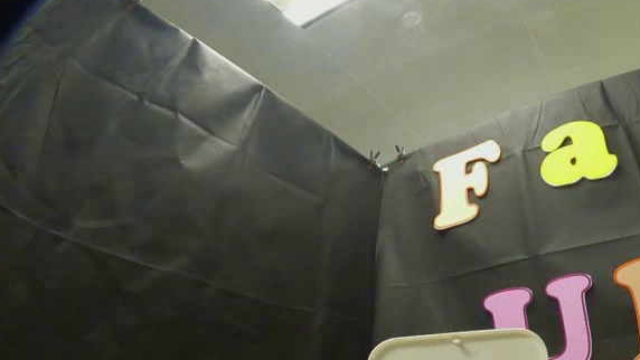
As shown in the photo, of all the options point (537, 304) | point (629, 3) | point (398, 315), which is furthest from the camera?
point (629, 3)

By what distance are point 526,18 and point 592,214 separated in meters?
1.760

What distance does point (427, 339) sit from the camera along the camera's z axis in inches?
12.10

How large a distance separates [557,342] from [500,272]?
0.865 ft

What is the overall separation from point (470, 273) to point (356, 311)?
0.387 meters

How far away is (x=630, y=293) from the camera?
0.478 metres

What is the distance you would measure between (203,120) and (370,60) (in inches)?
67.18

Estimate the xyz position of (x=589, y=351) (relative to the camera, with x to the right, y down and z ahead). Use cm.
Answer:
(53.7, 40.7, 49.2)

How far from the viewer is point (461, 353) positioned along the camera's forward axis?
28.6cm

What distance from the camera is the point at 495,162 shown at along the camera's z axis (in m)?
0.993

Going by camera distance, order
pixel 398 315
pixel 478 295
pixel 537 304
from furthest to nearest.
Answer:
1. pixel 398 315
2. pixel 478 295
3. pixel 537 304

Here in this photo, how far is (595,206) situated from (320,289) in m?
0.779

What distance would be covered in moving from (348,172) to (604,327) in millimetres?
979

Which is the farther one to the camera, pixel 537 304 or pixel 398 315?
pixel 398 315

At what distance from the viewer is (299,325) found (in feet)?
2.784

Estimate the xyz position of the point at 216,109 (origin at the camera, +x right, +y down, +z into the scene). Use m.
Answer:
(-0.289, -0.215, 0.910)

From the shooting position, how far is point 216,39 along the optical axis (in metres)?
2.343

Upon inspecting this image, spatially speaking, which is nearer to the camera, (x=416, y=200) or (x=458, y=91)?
(x=416, y=200)

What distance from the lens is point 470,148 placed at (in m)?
1.114

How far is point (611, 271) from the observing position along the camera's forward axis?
1.772 ft

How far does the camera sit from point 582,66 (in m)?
1.801

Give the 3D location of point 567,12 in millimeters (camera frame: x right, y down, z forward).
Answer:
(1316, -1292, 1595)

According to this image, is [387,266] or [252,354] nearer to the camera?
[252,354]
